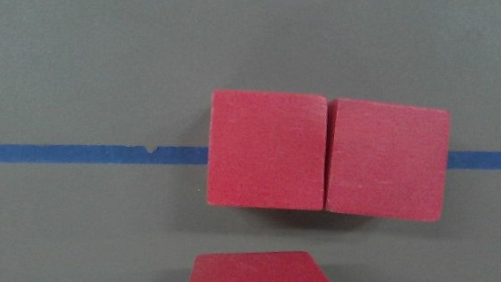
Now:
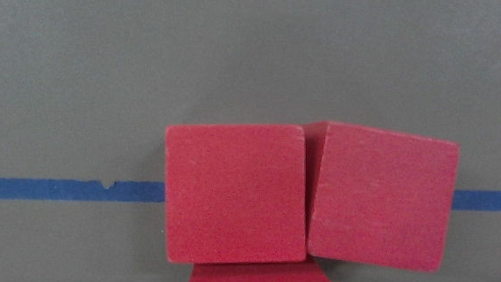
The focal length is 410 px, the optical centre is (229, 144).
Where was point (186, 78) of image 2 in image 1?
[218, 57]
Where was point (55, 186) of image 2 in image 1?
[105, 152]
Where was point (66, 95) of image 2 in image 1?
[115, 72]
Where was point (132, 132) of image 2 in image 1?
[172, 104]
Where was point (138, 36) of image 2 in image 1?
[176, 22]
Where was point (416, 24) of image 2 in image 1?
[416, 7]
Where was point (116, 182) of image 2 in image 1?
[158, 147]
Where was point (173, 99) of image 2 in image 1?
[207, 75]
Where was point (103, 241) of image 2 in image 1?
[148, 199]
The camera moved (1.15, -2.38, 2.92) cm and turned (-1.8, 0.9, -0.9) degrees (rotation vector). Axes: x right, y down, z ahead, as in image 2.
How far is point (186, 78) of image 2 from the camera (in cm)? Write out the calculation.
Match in image 1: (218, 57)
Lens distortion: small
Corrected for the turn = (218, 57) rotated by (1.8, -0.9, 0.9) degrees = (213, 43)
Shift in y = 43 - 78 = -35 px
Pixels from centre = 43 - 144 = -101 px
Depth = (focal length * move down - pixels from centre * move ahead) / shift = (410 * (-2.38) - (-101) * 2.92) / (-35) = (-975.8 - (-294.92)) / (-35) = -680.88 / (-35) = 19.5 cm
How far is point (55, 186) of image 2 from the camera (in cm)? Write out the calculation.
Match in image 1: (105, 152)
Lens distortion: small
Corrected for the turn = (105, 152) rotated by (1.8, -0.9, 0.9) degrees = (98, 137)
Shift in y = 137 - 186 = -49 px
Pixels from centre = 137 - 144 = -7 px
Depth = (focal length * move down - pixels from centre * move ahead) / shift = (410 * (-2.38) - (-7) * 2.92) / (-49) = (-975.8 - (-20.44)) / (-49) = -955.36 / (-49) = 19.5 cm
